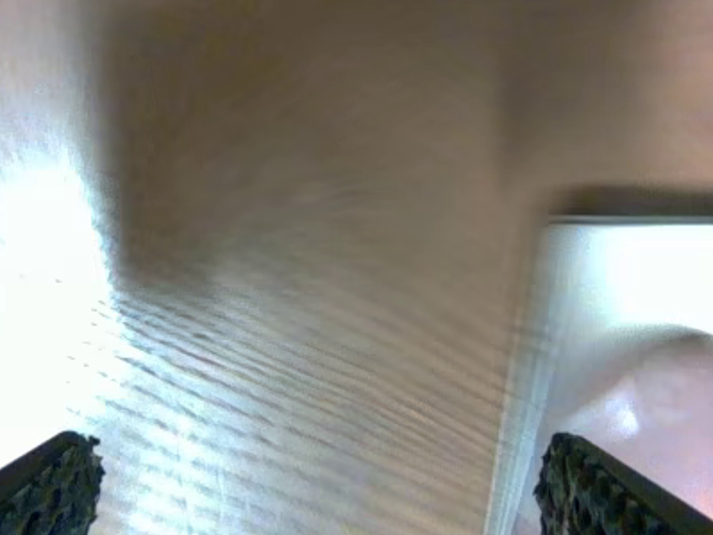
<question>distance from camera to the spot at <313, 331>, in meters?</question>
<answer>0.133 m.</answer>
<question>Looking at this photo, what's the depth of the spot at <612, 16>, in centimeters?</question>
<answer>12.1 cm.</answer>
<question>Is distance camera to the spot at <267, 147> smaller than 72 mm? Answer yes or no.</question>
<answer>No.</answer>
